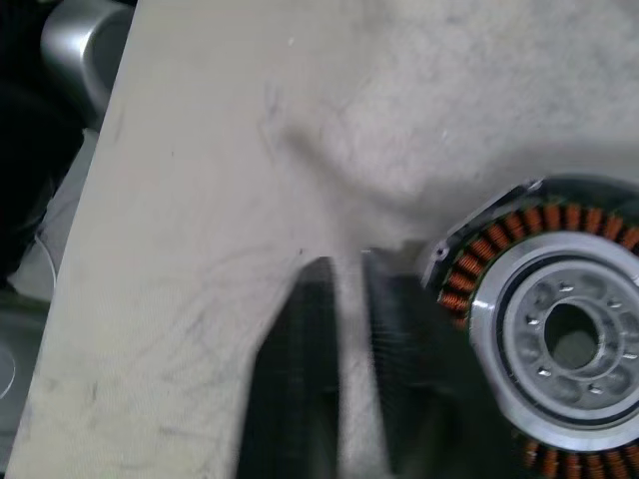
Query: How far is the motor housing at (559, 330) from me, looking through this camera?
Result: Maybe 11.2 centimeters.
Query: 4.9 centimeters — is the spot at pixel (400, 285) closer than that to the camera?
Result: Nope.
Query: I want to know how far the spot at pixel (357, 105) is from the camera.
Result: Depth: 15.2 centimeters.
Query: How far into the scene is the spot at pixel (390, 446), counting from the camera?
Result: 7.0 centimeters or so.
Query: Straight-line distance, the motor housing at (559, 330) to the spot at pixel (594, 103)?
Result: Looks like 8.7 centimeters.
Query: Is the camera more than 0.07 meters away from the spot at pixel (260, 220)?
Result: Yep.
